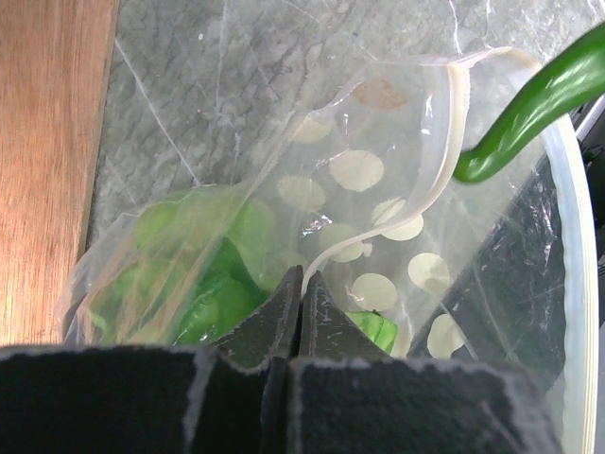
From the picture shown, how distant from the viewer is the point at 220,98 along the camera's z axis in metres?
0.273

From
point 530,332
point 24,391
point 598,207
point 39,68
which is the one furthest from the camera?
point 530,332

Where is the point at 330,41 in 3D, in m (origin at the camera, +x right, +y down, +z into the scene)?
(0.020, -0.130, 0.285)

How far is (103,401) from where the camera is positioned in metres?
0.032

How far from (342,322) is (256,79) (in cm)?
22.4

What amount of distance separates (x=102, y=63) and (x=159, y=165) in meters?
0.066

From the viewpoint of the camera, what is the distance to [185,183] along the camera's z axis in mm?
271

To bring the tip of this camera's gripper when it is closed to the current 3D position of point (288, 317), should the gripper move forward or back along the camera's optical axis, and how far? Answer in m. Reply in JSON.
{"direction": "back", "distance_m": 0.053}

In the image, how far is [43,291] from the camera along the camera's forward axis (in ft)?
0.807

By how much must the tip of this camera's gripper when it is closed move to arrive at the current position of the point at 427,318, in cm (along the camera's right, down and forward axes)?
(9.3, 5.1, 15.5)

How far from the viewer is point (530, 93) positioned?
10.9 centimetres

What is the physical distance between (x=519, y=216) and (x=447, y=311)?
95 mm

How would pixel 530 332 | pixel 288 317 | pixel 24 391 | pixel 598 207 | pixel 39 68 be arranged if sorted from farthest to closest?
pixel 530 332 → pixel 598 207 → pixel 39 68 → pixel 288 317 → pixel 24 391

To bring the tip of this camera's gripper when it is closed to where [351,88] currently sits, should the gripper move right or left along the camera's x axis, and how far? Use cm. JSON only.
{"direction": "right", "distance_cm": 3.2}

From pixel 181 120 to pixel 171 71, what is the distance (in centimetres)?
3.2

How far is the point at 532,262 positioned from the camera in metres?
0.311

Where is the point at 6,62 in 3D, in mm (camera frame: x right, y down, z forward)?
(-168, -93, 240)

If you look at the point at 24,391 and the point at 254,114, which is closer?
the point at 24,391

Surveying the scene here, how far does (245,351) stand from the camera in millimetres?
76

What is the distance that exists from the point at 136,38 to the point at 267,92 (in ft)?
0.285

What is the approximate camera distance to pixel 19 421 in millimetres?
31

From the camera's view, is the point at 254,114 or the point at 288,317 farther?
the point at 254,114

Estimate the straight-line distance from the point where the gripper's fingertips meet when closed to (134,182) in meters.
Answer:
0.166

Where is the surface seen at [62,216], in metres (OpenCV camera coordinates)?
(-0.140, -0.006, 0.246)

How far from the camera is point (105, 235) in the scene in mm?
263

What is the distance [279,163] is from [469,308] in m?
0.183

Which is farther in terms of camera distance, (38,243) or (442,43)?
(442,43)
